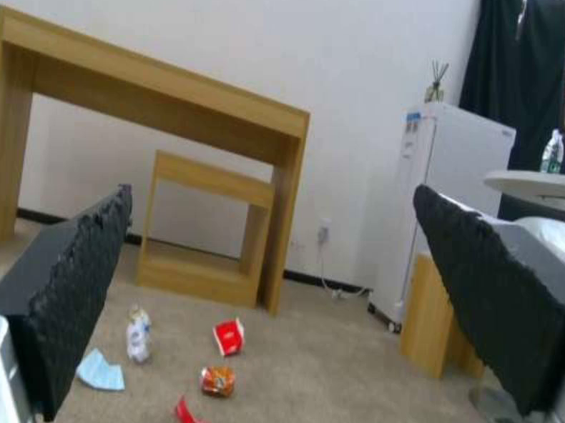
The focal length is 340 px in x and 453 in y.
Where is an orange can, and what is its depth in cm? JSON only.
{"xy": [217, 381], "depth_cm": 97.0}
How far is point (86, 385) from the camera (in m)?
0.88
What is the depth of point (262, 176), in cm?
226.3
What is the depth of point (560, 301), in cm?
7.3
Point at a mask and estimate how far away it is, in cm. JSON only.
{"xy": [100, 373], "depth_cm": 90.0}
